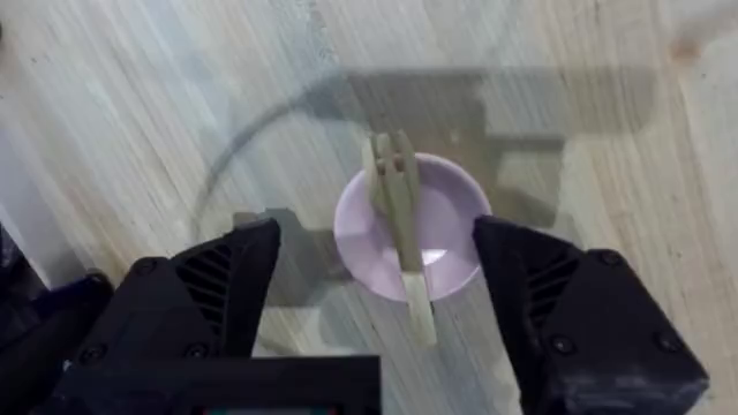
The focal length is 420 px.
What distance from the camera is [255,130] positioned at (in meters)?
0.216

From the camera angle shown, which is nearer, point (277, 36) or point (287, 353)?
point (277, 36)

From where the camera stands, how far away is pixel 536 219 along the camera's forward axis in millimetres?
214

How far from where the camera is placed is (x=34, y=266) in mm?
252

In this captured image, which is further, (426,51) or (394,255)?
(394,255)

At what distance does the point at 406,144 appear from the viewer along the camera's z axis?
197mm

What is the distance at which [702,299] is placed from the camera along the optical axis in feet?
0.711

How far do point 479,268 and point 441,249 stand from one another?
0.074ft

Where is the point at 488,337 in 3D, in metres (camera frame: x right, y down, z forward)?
(0.063, 0.076, 0.234)

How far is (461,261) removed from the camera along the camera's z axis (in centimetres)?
21.6

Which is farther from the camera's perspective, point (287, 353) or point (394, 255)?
point (287, 353)

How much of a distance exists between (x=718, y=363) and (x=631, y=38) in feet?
0.585

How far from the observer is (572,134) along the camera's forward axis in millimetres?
201

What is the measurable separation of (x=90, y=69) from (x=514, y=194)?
22.5 centimetres

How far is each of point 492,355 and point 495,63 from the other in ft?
0.514

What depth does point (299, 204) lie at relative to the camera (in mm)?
224

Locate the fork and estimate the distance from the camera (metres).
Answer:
(400, 223), 0.203 metres

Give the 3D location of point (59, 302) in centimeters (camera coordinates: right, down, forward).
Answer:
(-18.1, 5.8, 24.2)
